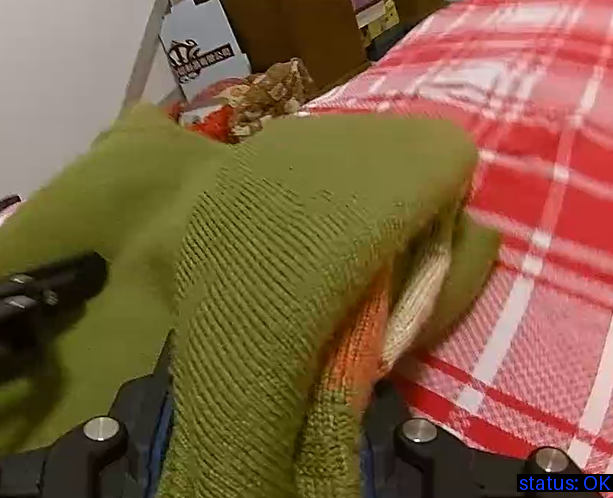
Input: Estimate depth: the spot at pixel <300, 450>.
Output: 8.1 centimetres
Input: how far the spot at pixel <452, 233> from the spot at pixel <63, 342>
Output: 13.3 centimetres
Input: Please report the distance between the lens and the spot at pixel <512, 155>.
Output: 17.3 centimetres
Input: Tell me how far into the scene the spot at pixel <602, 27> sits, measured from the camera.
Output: 25.3 centimetres
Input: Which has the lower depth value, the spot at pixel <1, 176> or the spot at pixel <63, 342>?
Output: the spot at pixel <63, 342>
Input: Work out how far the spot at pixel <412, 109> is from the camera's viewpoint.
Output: 22.4 centimetres
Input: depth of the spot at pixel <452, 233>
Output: 13.1 centimetres
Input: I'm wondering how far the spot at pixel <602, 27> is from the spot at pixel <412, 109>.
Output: 19.1 centimetres
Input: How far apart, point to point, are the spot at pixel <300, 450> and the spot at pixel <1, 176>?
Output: 152.3 centimetres
